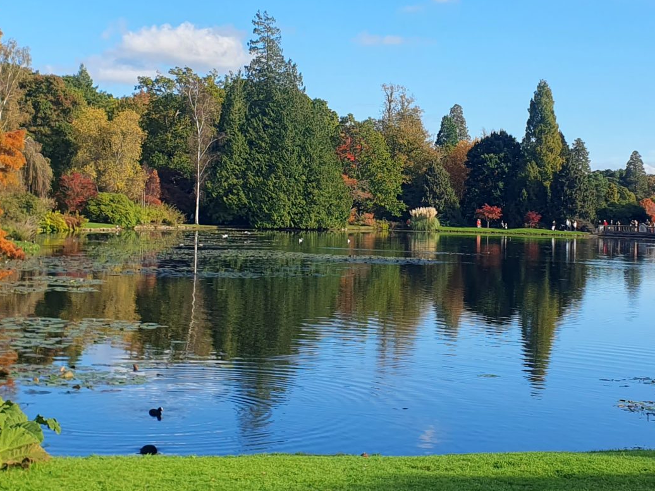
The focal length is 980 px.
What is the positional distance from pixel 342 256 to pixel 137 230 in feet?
64.0

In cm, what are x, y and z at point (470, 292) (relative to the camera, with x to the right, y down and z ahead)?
(385, 124, 2640)

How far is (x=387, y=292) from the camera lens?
83.8ft

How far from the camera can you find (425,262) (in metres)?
38.2

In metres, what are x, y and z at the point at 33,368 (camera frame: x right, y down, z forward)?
(-3.87, 1.60, 13.34)

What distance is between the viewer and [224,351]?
15.4 metres

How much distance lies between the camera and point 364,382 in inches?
525

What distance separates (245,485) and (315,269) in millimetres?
25903

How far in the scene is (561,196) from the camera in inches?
3101

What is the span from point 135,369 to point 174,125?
5927cm

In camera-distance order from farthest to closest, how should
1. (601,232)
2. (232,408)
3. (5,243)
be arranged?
(601,232) → (5,243) → (232,408)

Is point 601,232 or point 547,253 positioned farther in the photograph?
point 601,232

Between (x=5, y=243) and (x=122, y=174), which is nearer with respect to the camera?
(x=5, y=243)

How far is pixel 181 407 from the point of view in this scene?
37.6ft

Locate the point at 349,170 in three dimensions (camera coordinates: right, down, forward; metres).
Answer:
(1.81, -6.09, 79.46)

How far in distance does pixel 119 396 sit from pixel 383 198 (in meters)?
68.0

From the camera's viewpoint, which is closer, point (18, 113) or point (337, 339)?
point (337, 339)

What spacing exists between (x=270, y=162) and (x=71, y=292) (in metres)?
44.8

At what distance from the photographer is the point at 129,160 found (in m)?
59.0

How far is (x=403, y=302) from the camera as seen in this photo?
23.3m

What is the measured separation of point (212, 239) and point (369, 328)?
33394mm

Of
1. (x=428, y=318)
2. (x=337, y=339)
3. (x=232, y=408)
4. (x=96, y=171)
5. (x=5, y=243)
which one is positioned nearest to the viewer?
(x=232, y=408)

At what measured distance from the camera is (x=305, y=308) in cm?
2143
